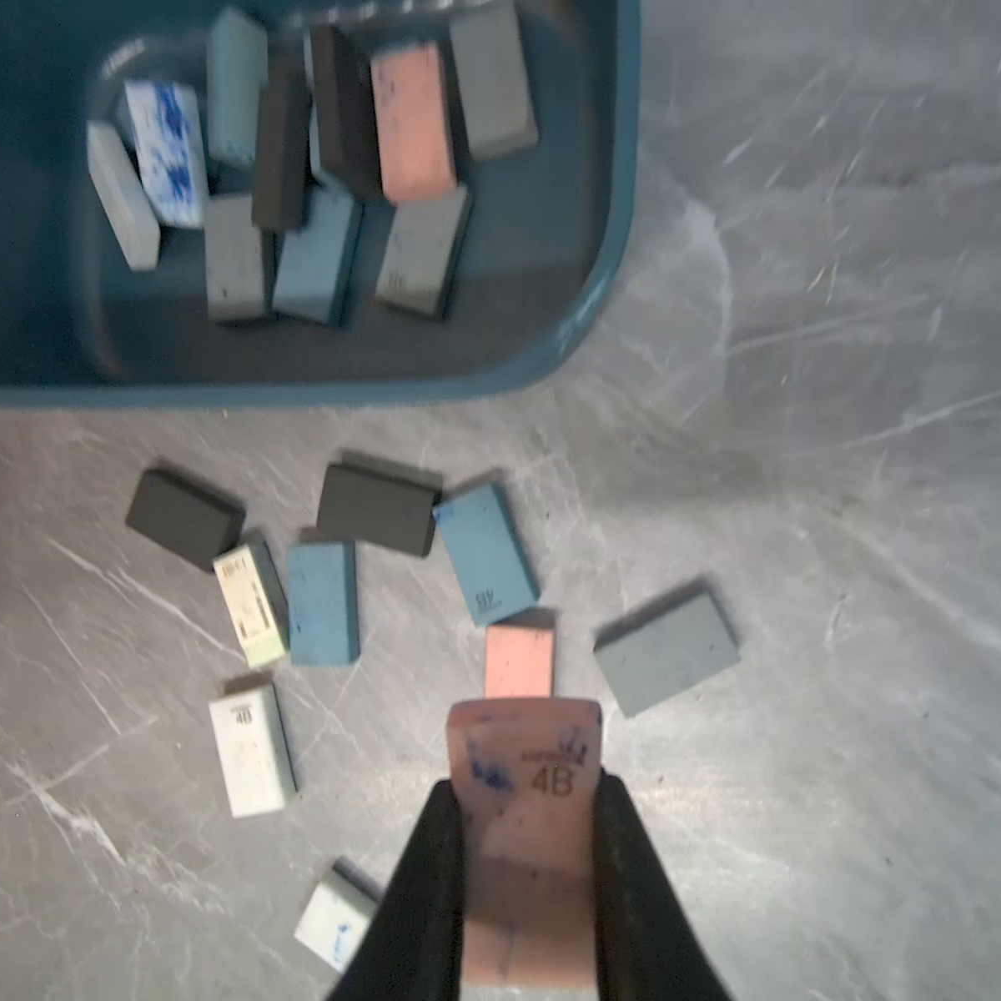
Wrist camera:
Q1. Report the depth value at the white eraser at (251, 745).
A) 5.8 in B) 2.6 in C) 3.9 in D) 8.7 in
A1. D) 8.7 in

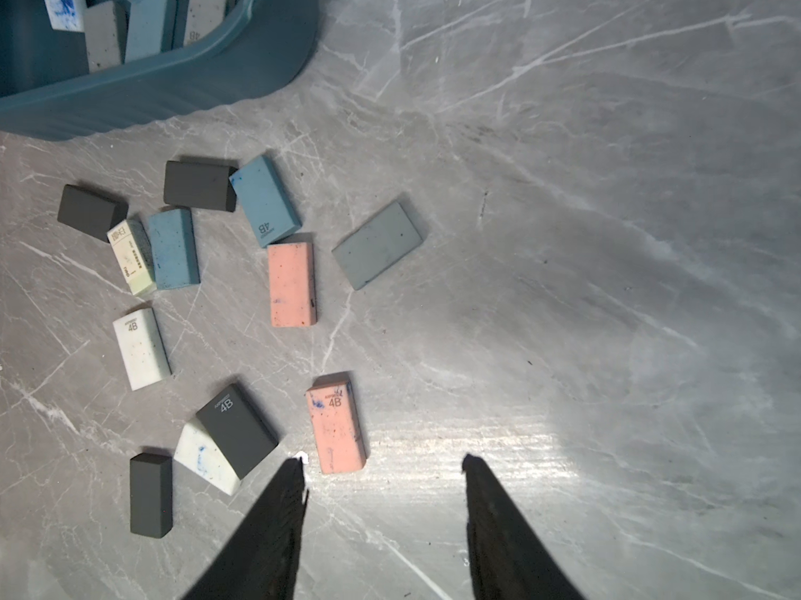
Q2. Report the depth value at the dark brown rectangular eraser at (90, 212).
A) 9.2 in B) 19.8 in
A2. A) 9.2 in

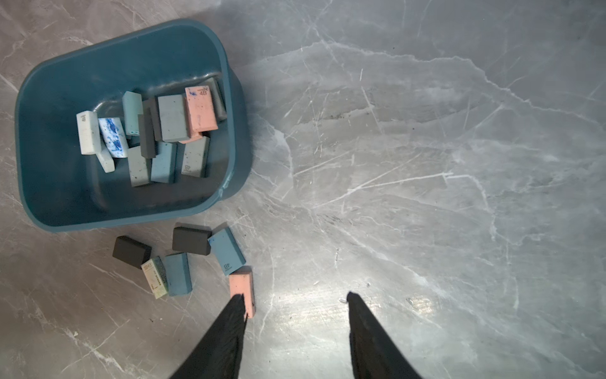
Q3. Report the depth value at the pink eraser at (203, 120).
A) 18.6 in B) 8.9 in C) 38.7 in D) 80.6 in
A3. B) 8.9 in

